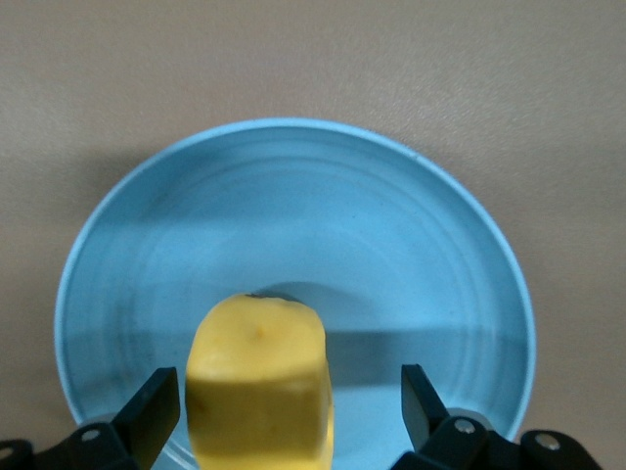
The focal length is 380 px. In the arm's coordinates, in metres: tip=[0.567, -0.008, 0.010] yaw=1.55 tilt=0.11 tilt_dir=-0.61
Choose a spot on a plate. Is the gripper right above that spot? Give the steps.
Plate: pixel (325, 214)
Spot straight below the gripper: (290, 374)
Gap right in the image ≈ 0.015 m
Gap up in the image ≈ 0.068 m
Image right, in the arm's axes = (cos(yaw), sin(yaw)) = (cos(1.55), sin(1.55)) = (0.021, 1.000)
Image up, in the arm's axes = (-sin(yaw), cos(yaw)) = (-1.000, 0.021)
Move = gap right × image right + gap up × image up = 0.015 × (0.021, 1.000) + 0.068 × (-1.000, 0.021) = (-0.068, 0.016) m
Goal = tip + move = (0.567, -0.008) + (-0.068, 0.016) = (0.499, 0.008) m
Distance to move = √((-0.068)² + 0.016²) = 0.070 m
Lined up (within 0.02 m)? 0.070 ≥ 0.02, so no
